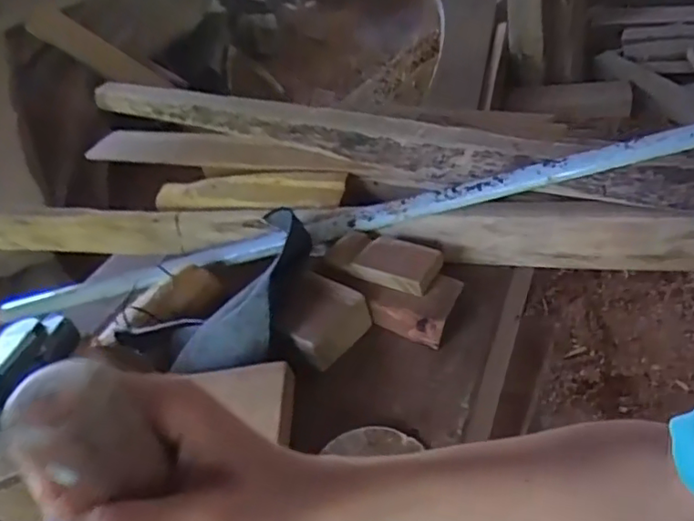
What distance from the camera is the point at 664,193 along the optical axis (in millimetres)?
469

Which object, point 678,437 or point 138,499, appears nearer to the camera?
point 138,499

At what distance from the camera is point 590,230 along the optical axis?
1.604 feet

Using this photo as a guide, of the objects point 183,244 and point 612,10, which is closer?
point 183,244

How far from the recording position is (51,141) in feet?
6.79

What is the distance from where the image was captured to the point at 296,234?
544 mm

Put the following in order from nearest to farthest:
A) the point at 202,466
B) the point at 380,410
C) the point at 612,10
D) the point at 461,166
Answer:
the point at 202,466
the point at 380,410
the point at 461,166
the point at 612,10

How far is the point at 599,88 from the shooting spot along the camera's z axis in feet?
6.50

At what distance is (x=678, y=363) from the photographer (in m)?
1.23

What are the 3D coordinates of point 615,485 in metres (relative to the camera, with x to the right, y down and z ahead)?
(0.135, 0.114, 0.281)

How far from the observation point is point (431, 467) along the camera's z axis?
0.26 m

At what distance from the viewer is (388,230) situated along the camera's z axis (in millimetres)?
556

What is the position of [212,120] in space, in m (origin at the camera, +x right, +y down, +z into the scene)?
(-0.152, -0.163, 0.750)

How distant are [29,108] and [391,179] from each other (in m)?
1.79

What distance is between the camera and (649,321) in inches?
51.62

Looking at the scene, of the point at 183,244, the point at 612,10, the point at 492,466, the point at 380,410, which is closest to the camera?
the point at 492,466

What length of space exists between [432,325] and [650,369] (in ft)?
3.25

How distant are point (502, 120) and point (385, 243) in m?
0.28

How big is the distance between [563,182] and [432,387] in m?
0.21

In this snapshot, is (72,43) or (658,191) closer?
(658,191)

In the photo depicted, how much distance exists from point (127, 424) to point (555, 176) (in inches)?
16.22

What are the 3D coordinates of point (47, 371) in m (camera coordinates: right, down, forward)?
(-0.086, 0.033, 0.193)

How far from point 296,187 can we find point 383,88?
1718 mm
